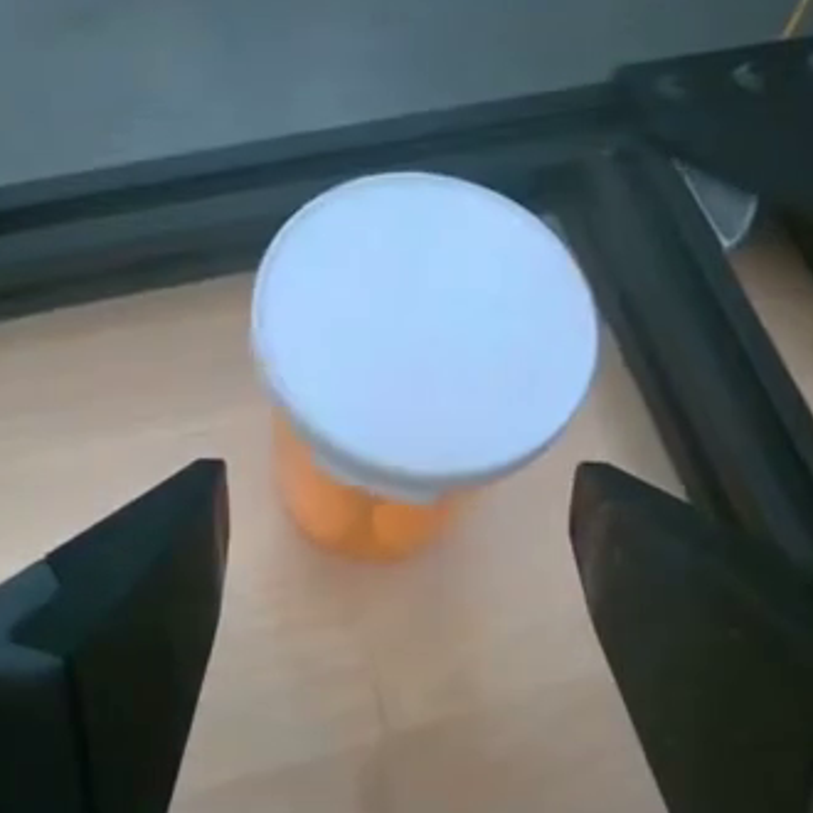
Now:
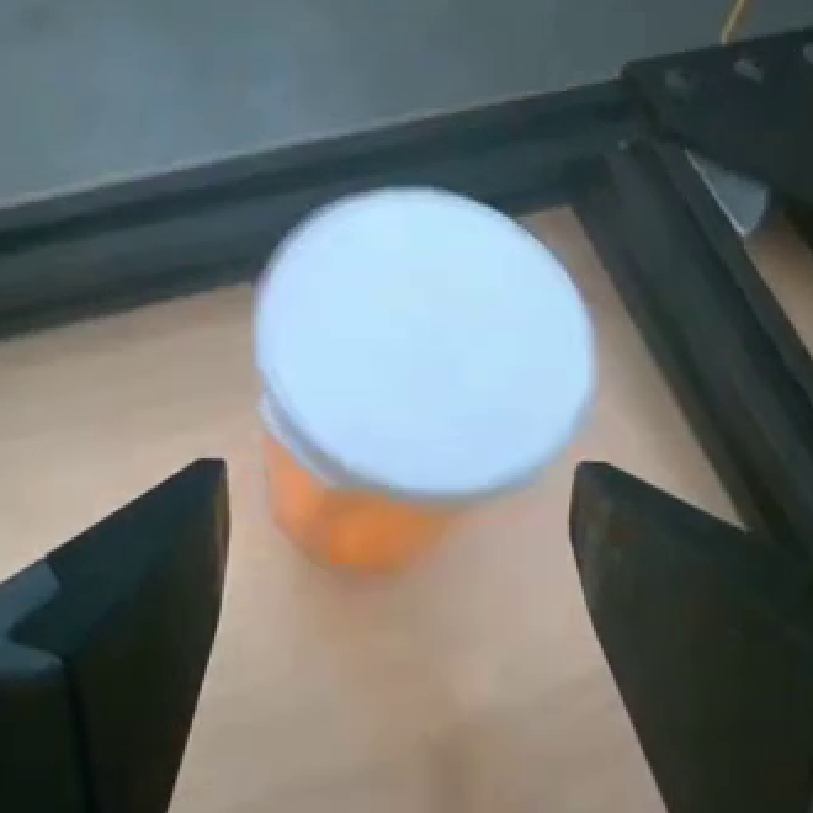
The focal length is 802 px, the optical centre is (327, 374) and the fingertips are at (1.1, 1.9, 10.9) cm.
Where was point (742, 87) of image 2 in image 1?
[738, 95]
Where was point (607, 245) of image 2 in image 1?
[587, 251]
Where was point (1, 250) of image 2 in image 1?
out of view
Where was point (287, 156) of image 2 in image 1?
[287, 145]
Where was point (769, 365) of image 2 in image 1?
[743, 380]
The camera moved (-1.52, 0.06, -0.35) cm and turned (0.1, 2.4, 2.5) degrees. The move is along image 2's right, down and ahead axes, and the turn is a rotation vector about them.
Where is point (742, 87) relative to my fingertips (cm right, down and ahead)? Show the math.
In image 1: (738, 95)
Lens distortion: small
With the camera's turn undone = (738, 95) rotated by (-0.1, -2.4, -2.5) degrees = (684, 86)
Parallax in x = 684 - 742 = -58 px
Pixels from centre = 684 - 327 = 357 px
Depth = (focal length * move right - pixels from centre * move ahead) / parallax = (802 * (-1.52) - 357 * (-0.35)) / (-58) = (-1219.04 - (-124.95)) / (-58) = -1094.09 / (-58) = 18.9 cm
Right of the camera = (x - centre x) * depth / focal length = (742 - 327) * 18.9 / 802 = 9.8 cm
Down from the camera = (y - centre y) * depth / focal length = (87 - 374) * 18.9 / 802 = -6.8 cm
From the fingertips = (right, down, depth) - fingertips = (9.8, -6.8, 18.9) - (1.1, 1.9, 10.9) = (8.7, -8.7, 8.0) cm
Between the fingers? no
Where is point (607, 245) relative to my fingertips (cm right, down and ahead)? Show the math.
In image 1: (587, 251)
Lens distortion: small
With the camera's turn undone = (587, 251) rotated by (-0.1, -2.4, -2.5) degrees = (545, 244)
Parallax in x = 545 - 607 = -62 px
Pixels from centre = 545 - 327 = 218 px
Depth = (focal length * move right - pixels from centre * move ahead) / parallax = (802 * (-1.52) - 218 * (-0.35)) / (-62) = (-1219.04 - (-76.3)) / (-62) = -1142.74 / (-62) = 18.4 cm
Right of the camera = (x - centre x) * depth / focal length = (607 - 327) * 18.4 / 802 = 6.4 cm
Down from the camera = (y - centre y) * depth / focal length = (245 - 374) * 18.4 / 802 = -3.0 cm
From the fingertips = (right, down, depth) - fingertips = (6.4, -3.0, 18.4) - (1.1, 1.9, 10.9) = (5.3, -4.9, 7.5) cm
Between the fingers? no
